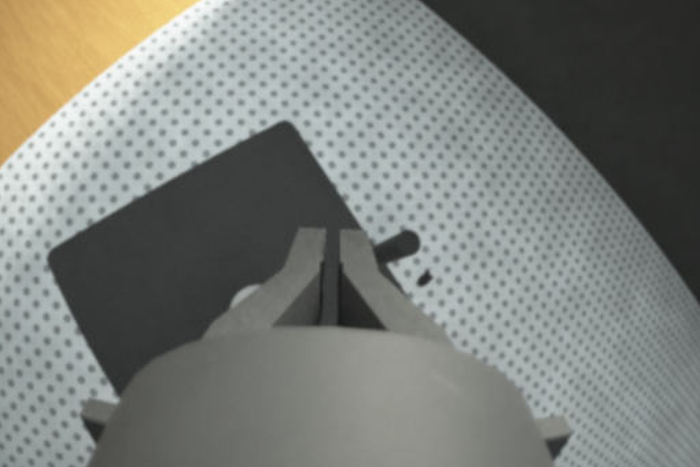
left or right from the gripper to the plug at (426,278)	Right
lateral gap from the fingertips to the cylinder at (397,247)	Right 2.2 in
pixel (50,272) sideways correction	Left 12.5 in
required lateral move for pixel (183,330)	Left
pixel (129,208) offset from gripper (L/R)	Left 9.0 in
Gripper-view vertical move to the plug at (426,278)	Down
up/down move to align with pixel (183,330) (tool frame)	Down 8.2 in
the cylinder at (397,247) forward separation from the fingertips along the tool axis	8.7 in
